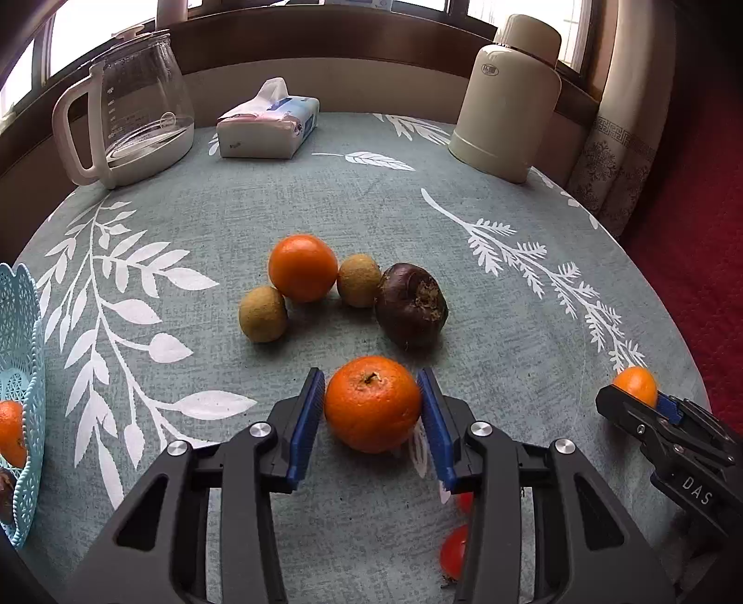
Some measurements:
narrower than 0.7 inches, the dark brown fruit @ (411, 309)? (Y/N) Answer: N
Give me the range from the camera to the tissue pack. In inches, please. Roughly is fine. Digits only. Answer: 10
